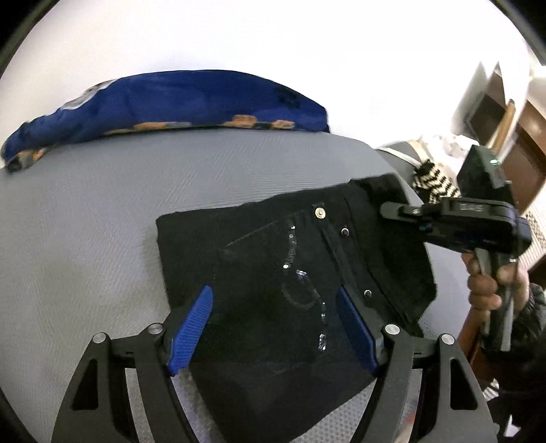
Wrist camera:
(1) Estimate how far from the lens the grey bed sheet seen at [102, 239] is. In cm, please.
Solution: 18.0 cm.
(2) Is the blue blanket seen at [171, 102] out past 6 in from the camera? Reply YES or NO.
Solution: YES.
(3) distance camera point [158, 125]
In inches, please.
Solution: 12.3 in.
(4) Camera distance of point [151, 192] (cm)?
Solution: 24.1 cm.
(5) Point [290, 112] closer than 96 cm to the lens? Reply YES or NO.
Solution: YES.
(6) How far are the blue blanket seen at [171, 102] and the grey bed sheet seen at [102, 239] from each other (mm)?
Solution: 262 mm.
